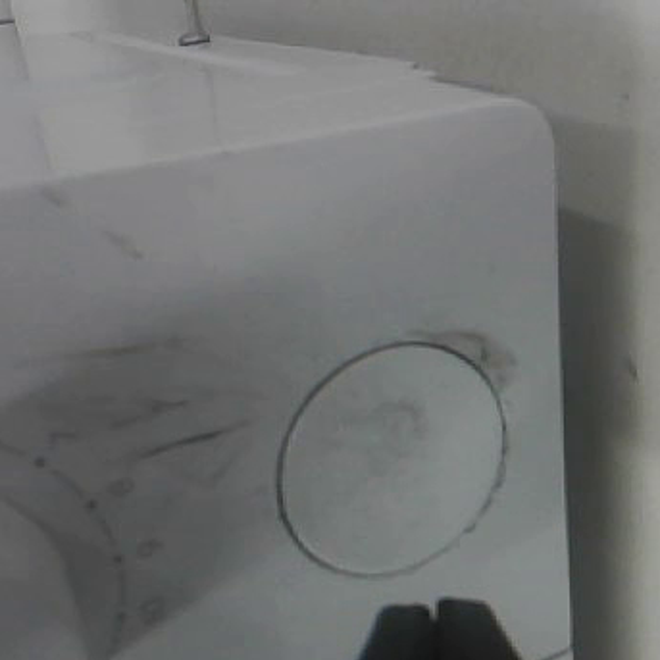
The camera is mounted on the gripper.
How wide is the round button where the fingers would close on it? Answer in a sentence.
The width across the round button works out to 35 mm.
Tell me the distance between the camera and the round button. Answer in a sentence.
The distance between the camera and the round button comes out to 135 mm.
